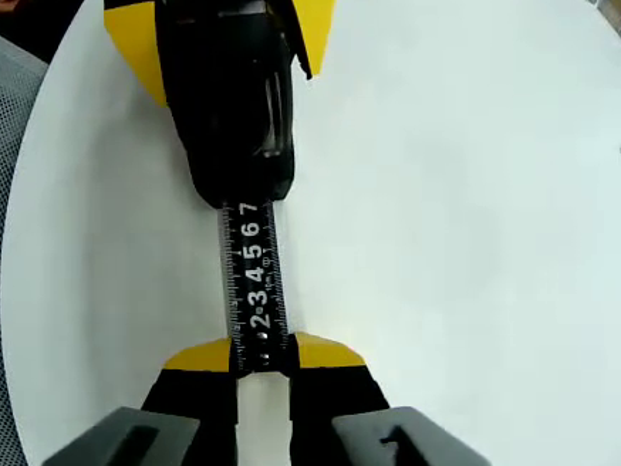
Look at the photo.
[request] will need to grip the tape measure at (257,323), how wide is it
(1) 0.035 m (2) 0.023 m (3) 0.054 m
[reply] (2)
